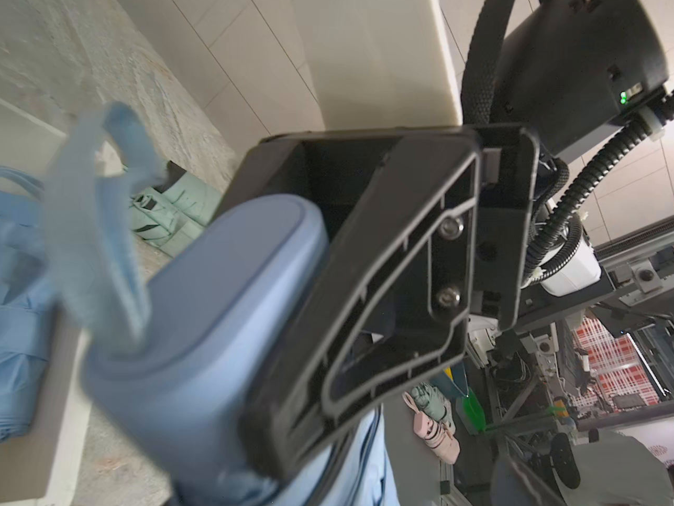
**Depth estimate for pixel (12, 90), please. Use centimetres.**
43 cm

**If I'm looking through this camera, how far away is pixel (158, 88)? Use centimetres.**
61 cm

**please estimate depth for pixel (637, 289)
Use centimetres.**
70 cm

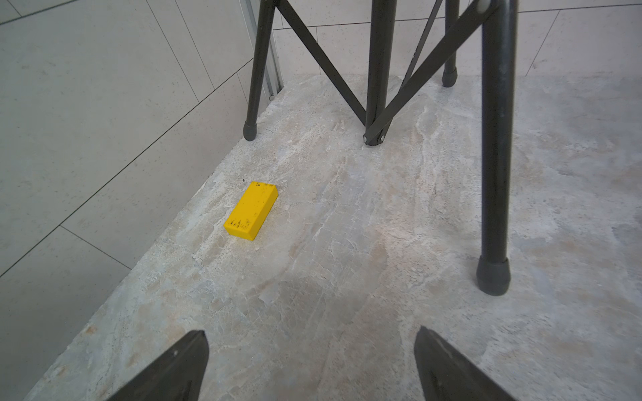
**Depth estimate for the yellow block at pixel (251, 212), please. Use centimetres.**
22 cm

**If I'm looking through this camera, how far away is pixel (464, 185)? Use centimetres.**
22 cm

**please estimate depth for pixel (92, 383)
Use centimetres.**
16 cm

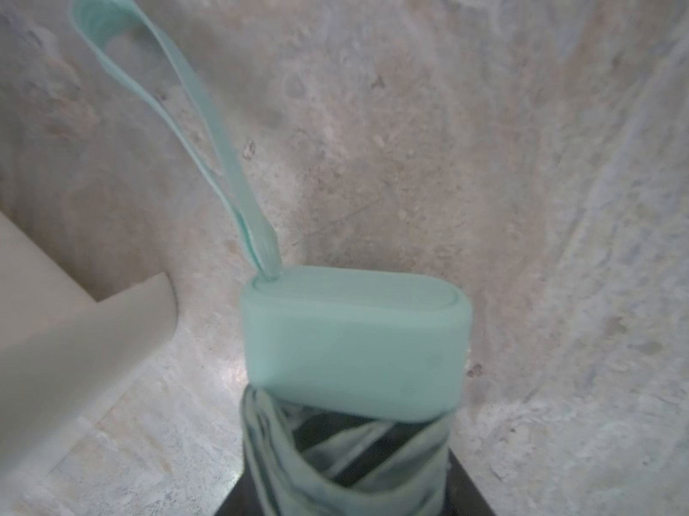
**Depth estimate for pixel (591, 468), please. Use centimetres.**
10 cm

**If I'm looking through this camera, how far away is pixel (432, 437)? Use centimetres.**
6 cm

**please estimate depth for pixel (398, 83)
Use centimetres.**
8 cm

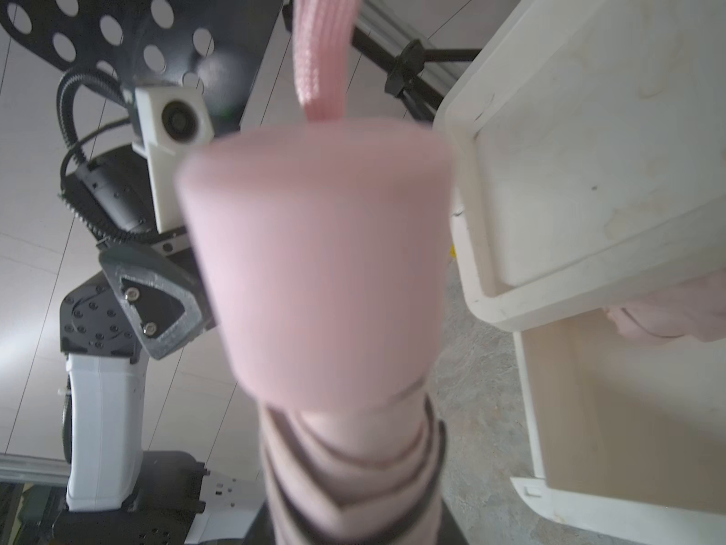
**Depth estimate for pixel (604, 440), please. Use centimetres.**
19 cm

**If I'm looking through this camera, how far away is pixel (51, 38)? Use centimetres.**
33 cm

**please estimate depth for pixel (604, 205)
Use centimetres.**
17 cm

